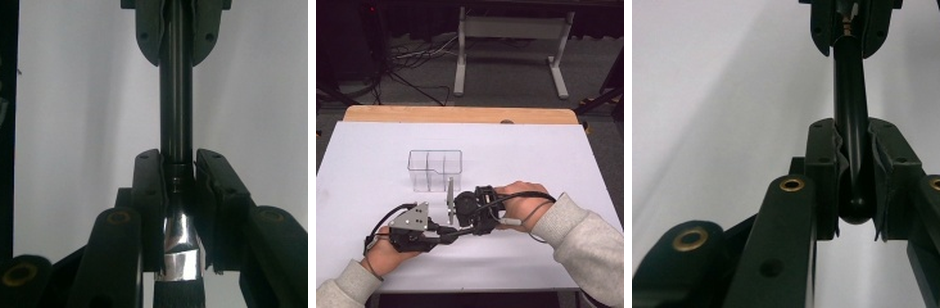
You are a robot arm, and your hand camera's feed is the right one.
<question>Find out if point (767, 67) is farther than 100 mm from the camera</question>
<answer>Yes.</answer>
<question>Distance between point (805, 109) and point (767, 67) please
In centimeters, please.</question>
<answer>I'd say 7.0 cm.</answer>
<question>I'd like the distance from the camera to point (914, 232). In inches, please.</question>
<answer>Its depth is about 2.9 in.</answer>
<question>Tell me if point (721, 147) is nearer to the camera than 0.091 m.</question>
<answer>No.</answer>
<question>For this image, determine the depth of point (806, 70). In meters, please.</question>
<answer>It's about 0.261 m away.</answer>
